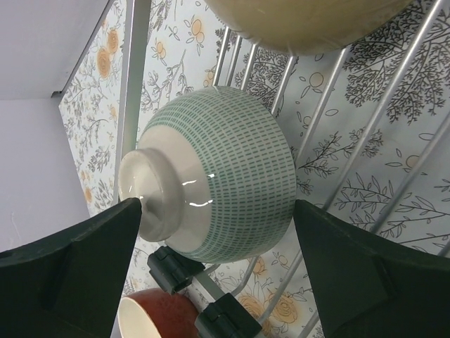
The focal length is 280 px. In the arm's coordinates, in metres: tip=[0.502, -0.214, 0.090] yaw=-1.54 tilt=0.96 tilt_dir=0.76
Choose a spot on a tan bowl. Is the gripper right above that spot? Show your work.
Tan bowl: at (296, 27)
Spot straight below the gripper: (216, 204)
Error right in the image ≈ 0.046 m
Error up in the image ≈ 0.078 m
Image right, in the arm's axes = (cos(yaw), sin(yaw)) = (cos(-1.54), sin(-1.54)) = (0.031, -1.000)
Image up, in the arm's axes = (-sin(yaw), cos(yaw)) = (1.000, 0.031)
Move = error right × image right + error up × image up = 0.046 × (0.031, -1.000) + 0.078 × (1.000, 0.031) = (0.079, -0.044) m
New position = tip + move = (0.502, -0.214) + (0.079, -0.044) = (0.581, -0.258) m
Distance to move = √(0.079² + (-0.044)²) = 0.090 m
Lined up (within 0.02 m)? 0.090 ≥ 0.02, so no
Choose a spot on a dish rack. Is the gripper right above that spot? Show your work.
Dish rack: at (172, 270)
Spot straight below the gripper: (216, 204)
Error right in the image ≈ -0.037 m
Error up in the image ≈ -0.055 m
Image right, in the arm's axes = (cos(yaw), sin(yaw)) = (cos(-1.54), sin(-1.54)) = (0.031, -1.000)
Image up, in the arm's axes = (-sin(yaw), cos(yaw)) = (1.000, 0.031)
Move = error right × image right + error up × image up = -0.037 × (0.031, -1.000) + (-0.055) × (1.000, 0.031) = (-0.056, 0.035) m
New position = tip + move = (0.502, -0.214) + (-0.056, 0.035) = (0.446, -0.179) m
Distance to move = √((-0.056)² + 0.035²) = 0.066 m
Lined up (within 0.02 m)? 0.066 ≥ 0.02, so no
